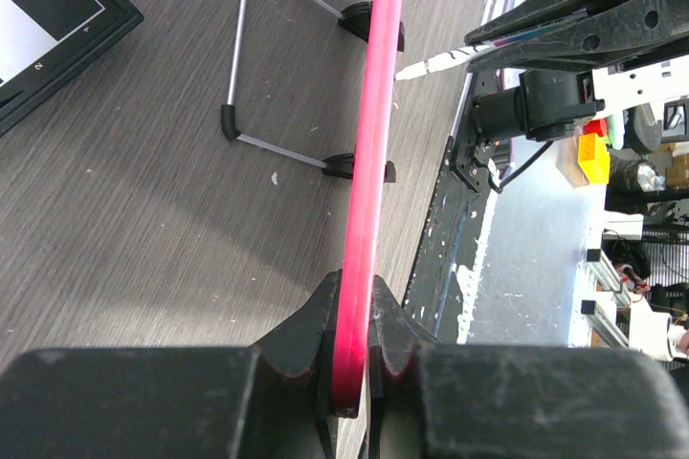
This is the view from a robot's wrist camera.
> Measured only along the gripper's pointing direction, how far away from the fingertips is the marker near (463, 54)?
175 mm
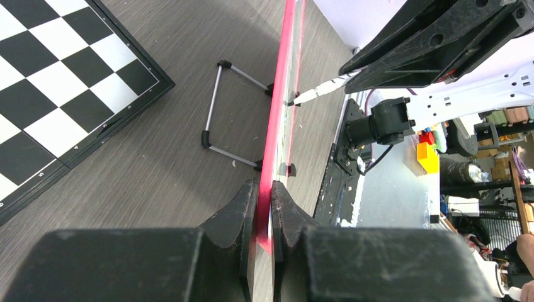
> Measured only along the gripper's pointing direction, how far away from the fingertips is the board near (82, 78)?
161 mm
